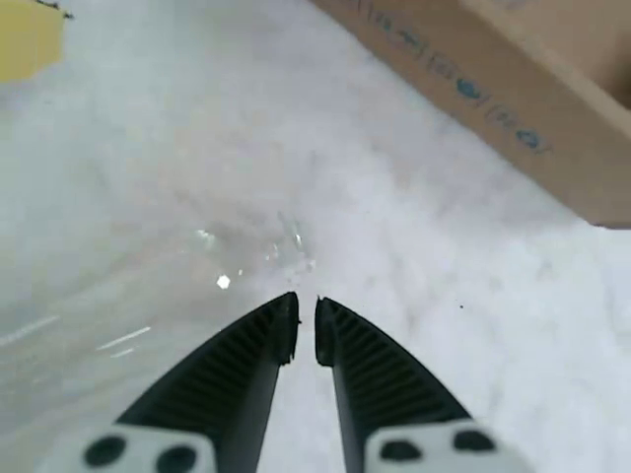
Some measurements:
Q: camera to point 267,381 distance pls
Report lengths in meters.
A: about 0.109 meters
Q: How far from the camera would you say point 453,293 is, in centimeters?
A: about 15.5 centimeters
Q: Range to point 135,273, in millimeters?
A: about 153 millimeters
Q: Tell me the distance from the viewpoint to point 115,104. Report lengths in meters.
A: about 0.151 meters
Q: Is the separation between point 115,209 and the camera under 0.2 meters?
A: yes
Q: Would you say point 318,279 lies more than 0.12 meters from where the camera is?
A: yes
